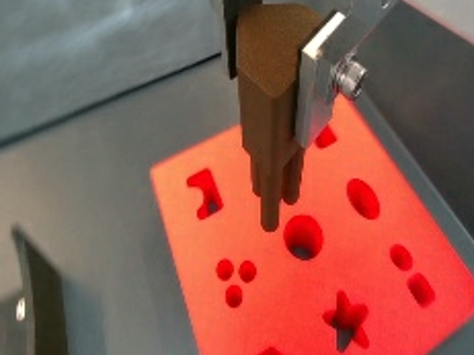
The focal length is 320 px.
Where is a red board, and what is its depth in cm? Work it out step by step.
Location: (312, 317)
Edges: (187, 301), (440, 232)
Size in the image = √((440 - 187)² + (301 - 232)²) = 262 px
Real size ≈ 23.4 cm
Depth = focal length × real size / size in the image = 320 × 23.4 / 262 = 28.6 cm
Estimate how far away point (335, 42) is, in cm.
11.0
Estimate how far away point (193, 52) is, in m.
0.478
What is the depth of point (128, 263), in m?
0.337
